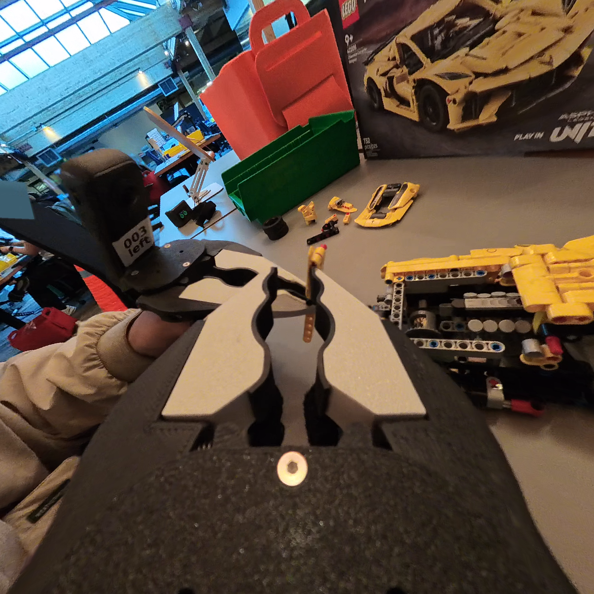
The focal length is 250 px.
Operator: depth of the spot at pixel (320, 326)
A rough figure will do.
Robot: Roughly 10 cm.
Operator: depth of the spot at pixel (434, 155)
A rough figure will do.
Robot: Roughly 43 cm.
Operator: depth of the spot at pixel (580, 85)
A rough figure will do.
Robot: Roughly 26 cm.
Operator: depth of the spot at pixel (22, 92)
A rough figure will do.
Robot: Roughly 429 cm.
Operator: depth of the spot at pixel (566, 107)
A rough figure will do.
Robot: Roughly 28 cm.
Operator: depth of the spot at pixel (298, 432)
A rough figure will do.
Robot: Roughly 21 cm.
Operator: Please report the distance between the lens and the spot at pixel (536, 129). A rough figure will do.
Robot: Roughly 31 cm.
